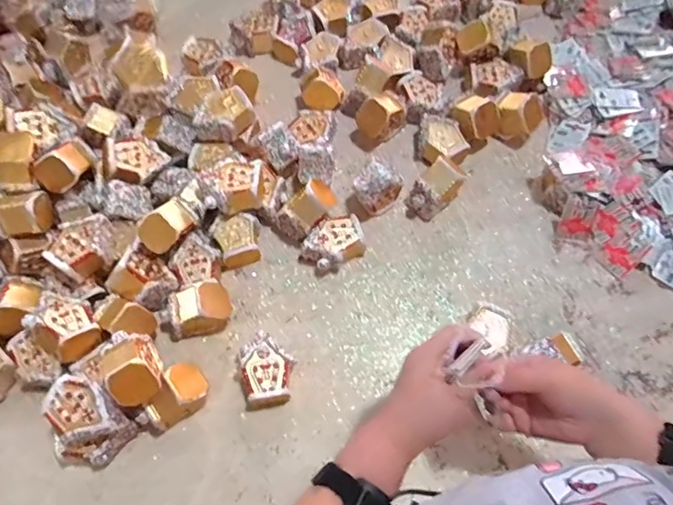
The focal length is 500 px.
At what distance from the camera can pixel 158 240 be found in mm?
624

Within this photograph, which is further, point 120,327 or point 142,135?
point 142,135

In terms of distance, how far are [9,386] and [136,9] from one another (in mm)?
599

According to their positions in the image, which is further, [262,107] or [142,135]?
[262,107]

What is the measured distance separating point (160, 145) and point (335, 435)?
46.1 centimetres

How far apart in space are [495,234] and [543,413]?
317mm

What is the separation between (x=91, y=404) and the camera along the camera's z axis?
1.759 feet

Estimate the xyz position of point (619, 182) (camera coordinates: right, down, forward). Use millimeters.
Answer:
(390, -96, 687)

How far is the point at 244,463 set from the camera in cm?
59.6

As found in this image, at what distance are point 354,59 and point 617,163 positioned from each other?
0.429 m

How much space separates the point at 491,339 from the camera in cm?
60.5

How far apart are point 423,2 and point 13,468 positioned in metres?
0.898

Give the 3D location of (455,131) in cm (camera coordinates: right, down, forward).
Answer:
(17.6, -17.8, 73.7)

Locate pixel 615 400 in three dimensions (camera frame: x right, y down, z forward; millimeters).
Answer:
(239, 127, 427)

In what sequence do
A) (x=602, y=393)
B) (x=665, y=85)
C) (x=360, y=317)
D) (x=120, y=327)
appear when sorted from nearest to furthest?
(x=602, y=393) → (x=120, y=327) → (x=360, y=317) → (x=665, y=85)

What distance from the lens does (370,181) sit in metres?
0.676

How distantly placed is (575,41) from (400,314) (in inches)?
22.47

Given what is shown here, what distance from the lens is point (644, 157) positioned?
0.706 metres

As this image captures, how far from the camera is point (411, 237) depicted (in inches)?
28.24

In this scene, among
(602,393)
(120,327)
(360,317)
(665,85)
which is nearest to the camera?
(602,393)

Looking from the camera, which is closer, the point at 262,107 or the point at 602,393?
the point at 602,393

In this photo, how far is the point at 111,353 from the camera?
1.770ft

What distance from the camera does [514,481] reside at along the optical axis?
0.324m
